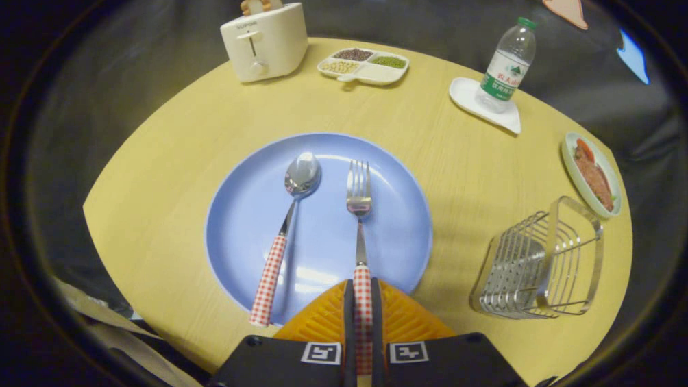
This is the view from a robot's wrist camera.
Operator: How far is the blue plate seen at (395, 227) from the fork seen at (359, 214)?
Robot: 38 mm
Operator: Depth-wise, how much farther is the blue plate seen at (395, 227) than the point at (329, 348)?
Robot: 138 mm
Operator: How much farther into the scene does the spoon seen at (285, 227) lie than the point at (360, 259)?
Robot: 37 mm
Operator: Given the fork seen at (359, 214) and the white toaster seen at (264, 41), return the one closer to the camera.
Robot: the fork
Operator: Give me the direct distance from the spoon seen at (285, 227) to the white toaster seen at (264, 41).
Robot: 355 mm
Operator: Looking at this photo, is the point at (456, 233) or the point at (344, 349) farther from where the picture was taken?
Robot: the point at (456, 233)
